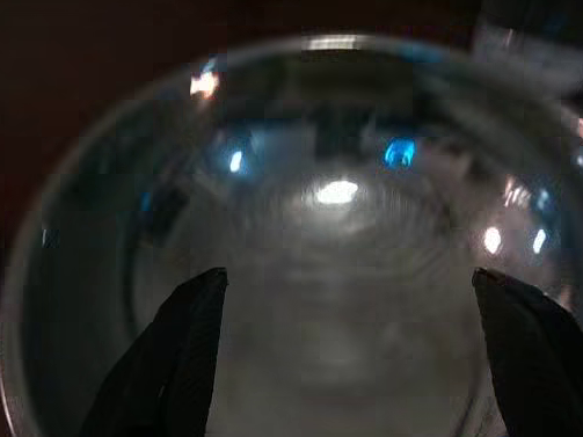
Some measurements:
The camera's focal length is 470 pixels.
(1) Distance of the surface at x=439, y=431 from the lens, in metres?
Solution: 0.134 metres
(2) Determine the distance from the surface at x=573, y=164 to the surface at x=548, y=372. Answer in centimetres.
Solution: 13.7 centimetres
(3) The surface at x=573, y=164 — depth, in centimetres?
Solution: 18.2 centimetres
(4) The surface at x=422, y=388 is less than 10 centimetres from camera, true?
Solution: No
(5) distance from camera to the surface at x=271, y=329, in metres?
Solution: 0.158 metres
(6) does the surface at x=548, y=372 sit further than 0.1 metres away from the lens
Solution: No
